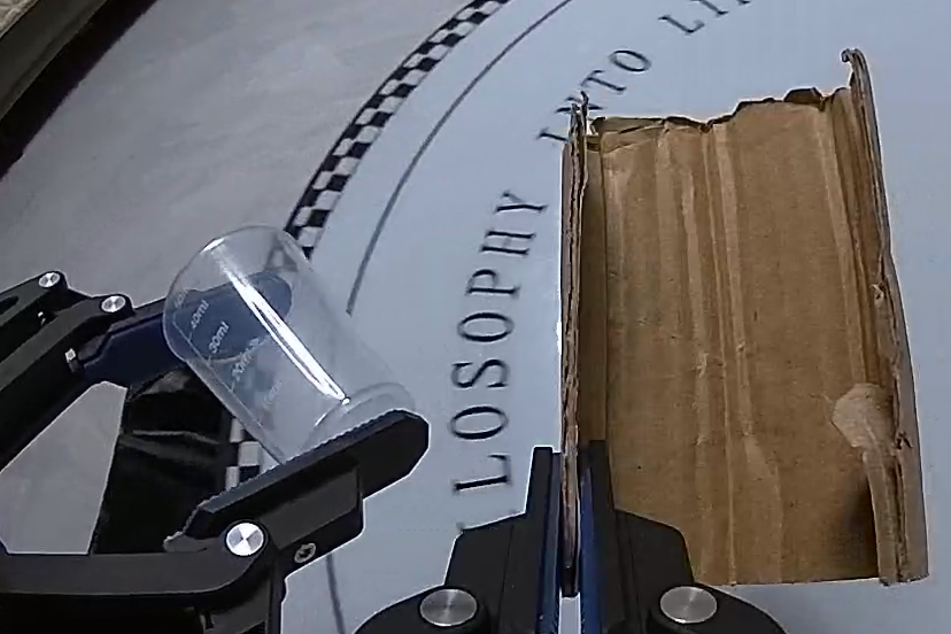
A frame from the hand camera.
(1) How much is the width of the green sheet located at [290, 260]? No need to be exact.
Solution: not visible
(2) Does the torn brown cardboard strip located at [744, 347] stretch wider than 4 in?
Solution: nope
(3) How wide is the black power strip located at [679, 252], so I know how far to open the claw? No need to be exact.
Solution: no black power strip visible
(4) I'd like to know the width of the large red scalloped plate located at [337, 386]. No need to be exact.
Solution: can't see any large red scalloped plate
